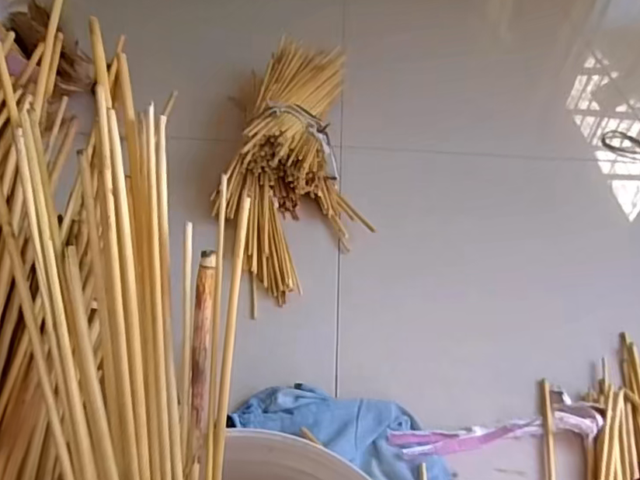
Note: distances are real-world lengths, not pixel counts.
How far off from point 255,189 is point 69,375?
0.780 m

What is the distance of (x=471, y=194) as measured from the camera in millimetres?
1532

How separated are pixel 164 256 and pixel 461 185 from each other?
1284 mm

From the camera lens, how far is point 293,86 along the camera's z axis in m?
1.269

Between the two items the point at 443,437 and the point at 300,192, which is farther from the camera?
the point at 300,192

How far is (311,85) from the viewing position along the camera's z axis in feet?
4.147

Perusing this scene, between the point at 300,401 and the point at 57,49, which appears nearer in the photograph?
the point at 57,49

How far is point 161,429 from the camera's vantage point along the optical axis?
38.5 cm

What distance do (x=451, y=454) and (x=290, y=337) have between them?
31.9 cm

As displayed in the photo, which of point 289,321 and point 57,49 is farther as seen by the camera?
point 289,321

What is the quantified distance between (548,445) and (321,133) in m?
0.762

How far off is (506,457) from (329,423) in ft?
0.869

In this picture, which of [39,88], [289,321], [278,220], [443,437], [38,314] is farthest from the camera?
[278,220]

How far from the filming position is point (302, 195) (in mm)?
1135

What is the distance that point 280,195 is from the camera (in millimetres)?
1129

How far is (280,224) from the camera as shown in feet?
3.608

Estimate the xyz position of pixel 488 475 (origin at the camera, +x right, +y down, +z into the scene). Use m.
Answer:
(0.244, 0.341, 0.779)

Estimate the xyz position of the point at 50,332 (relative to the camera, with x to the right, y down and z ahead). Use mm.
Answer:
(-195, 67, 373)

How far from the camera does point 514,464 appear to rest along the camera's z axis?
78.7cm

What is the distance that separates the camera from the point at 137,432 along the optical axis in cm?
37.8

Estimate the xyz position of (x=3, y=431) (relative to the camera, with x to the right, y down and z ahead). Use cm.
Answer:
(-26.5, 16.0, 42.9)

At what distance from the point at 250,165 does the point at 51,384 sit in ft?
2.591

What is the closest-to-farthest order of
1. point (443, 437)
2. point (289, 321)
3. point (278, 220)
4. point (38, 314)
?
point (38, 314) < point (443, 437) < point (289, 321) < point (278, 220)
